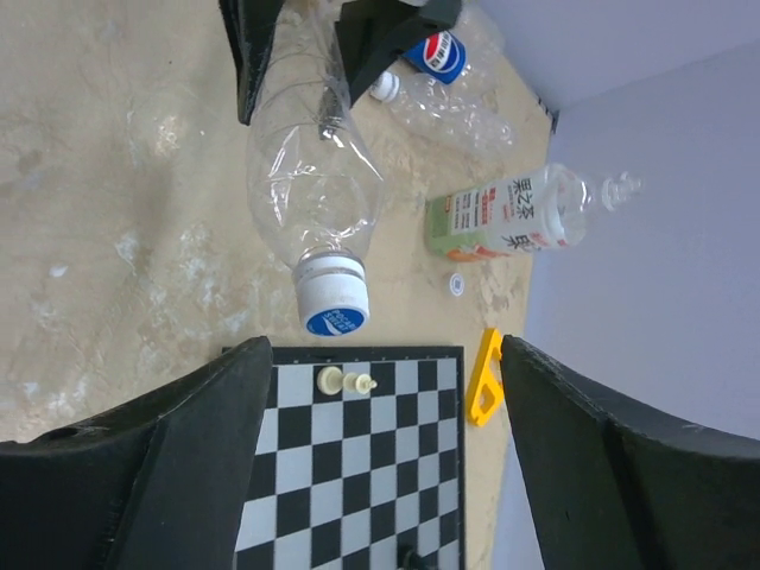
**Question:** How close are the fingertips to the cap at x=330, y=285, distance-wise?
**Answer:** Roughly 5.2 cm

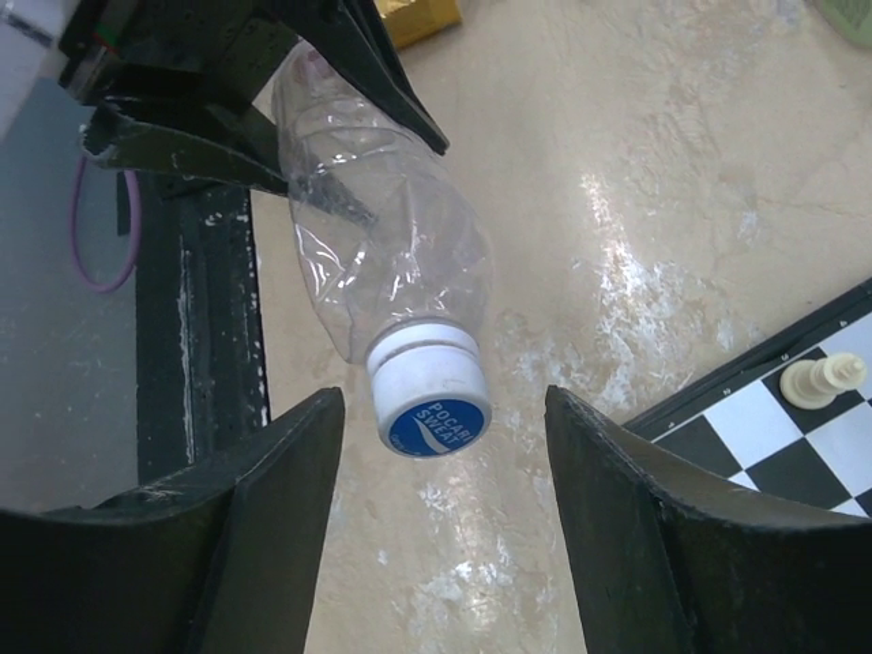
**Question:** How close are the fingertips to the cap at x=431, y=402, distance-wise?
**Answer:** Roughly 2.3 cm

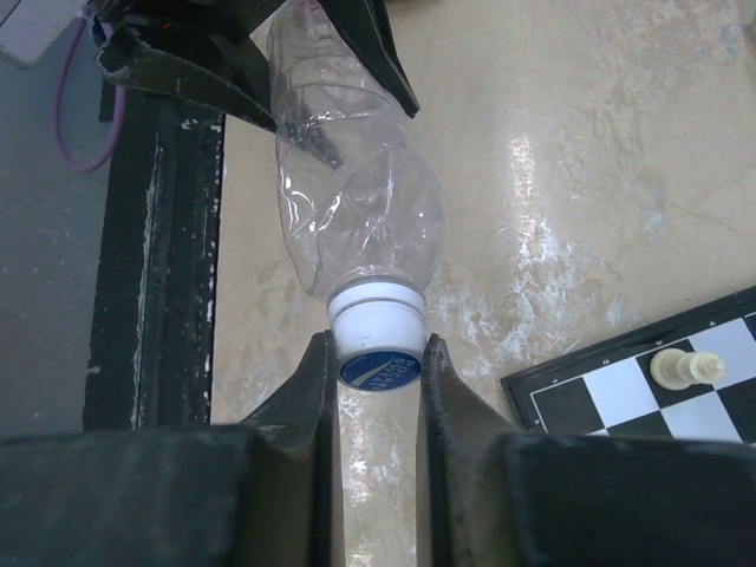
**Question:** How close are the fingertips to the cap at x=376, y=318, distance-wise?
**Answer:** Roughly 1.7 cm

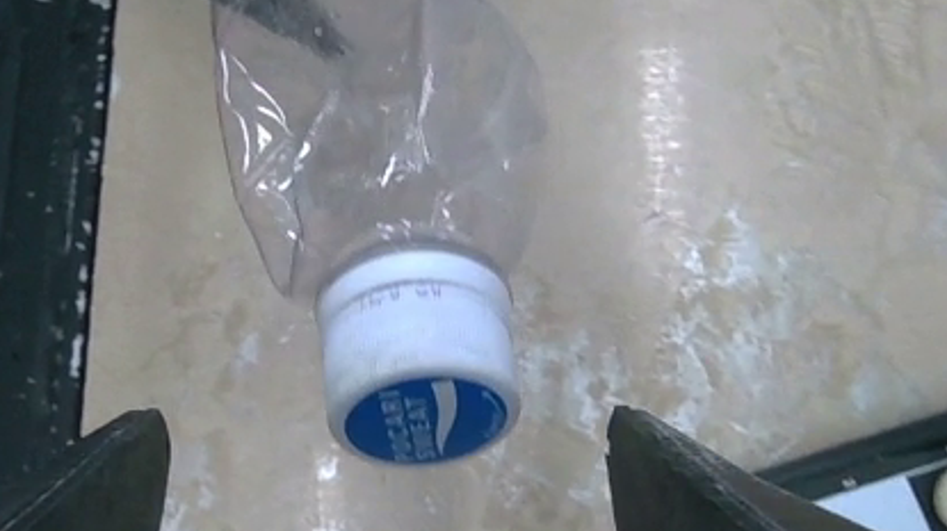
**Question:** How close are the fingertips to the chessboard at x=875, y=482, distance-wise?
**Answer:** Roughly 22.8 cm

